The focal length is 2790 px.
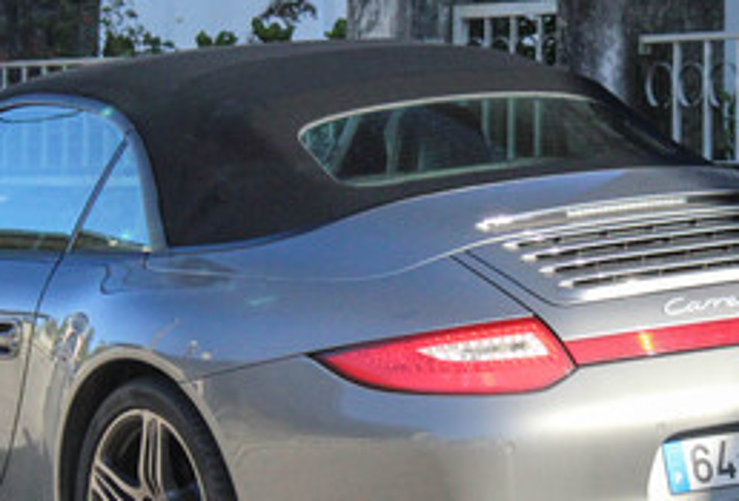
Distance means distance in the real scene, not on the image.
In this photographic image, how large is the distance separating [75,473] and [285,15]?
30.6ft

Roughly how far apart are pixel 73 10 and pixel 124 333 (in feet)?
23.1

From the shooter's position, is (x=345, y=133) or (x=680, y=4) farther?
(x=680, y=4)

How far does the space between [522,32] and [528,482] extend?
482 centimetres

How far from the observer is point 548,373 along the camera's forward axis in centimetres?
606

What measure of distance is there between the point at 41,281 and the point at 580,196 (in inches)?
55.5

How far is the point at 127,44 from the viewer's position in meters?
14.2

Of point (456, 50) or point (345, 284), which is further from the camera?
point (456, 50)

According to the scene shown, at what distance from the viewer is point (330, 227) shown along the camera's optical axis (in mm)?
6515

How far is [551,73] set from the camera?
25.0 ft

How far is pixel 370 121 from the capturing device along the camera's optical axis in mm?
7014

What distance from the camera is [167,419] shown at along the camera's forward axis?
6486mm

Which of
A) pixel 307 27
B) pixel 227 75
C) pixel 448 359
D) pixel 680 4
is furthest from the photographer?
pixel 307 27

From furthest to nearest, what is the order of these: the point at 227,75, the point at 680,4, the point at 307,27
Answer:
1. the point at 307,27
2. the point at 680,4
3. the point at 227,75

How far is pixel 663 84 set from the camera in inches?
386

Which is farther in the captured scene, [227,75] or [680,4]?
[680,4]

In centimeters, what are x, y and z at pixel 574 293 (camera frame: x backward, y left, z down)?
(-622, -46, 10)

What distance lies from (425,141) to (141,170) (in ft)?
2.37

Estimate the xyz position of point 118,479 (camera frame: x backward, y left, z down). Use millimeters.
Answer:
(-6700, 602, 550)

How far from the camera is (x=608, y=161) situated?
7082 mm

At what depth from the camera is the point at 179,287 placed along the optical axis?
21.7 ft

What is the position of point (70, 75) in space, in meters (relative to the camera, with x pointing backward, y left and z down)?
(-7.65, 0.82, -0.48)

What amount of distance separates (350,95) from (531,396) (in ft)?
4.47
